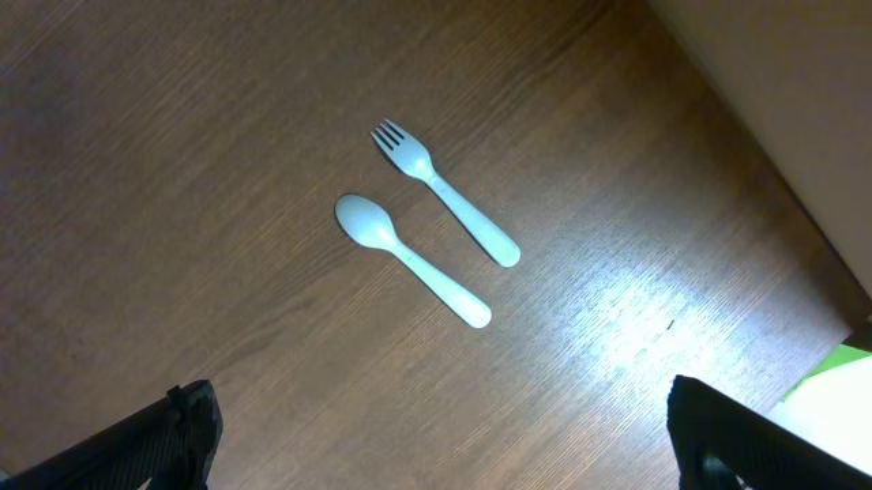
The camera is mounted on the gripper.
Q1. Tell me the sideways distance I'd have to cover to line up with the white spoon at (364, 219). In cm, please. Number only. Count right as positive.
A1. -5.6

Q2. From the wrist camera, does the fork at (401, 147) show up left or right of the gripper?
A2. left

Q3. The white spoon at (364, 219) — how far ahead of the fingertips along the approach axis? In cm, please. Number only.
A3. 25.7

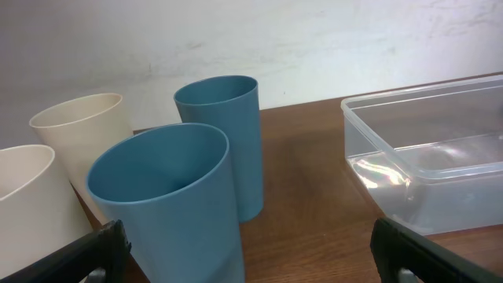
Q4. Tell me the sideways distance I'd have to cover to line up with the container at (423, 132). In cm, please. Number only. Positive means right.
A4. 27.1

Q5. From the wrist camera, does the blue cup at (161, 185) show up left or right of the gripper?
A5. left

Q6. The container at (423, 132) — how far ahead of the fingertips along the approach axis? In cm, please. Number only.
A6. 29.7

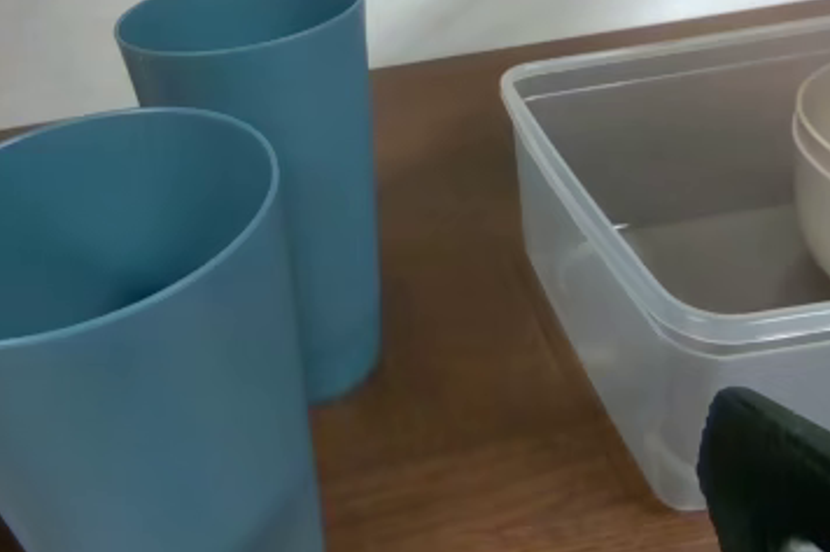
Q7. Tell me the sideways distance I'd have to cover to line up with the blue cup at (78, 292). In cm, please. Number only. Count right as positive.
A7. -8.1

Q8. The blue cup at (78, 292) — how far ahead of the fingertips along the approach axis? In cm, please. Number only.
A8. 11.8

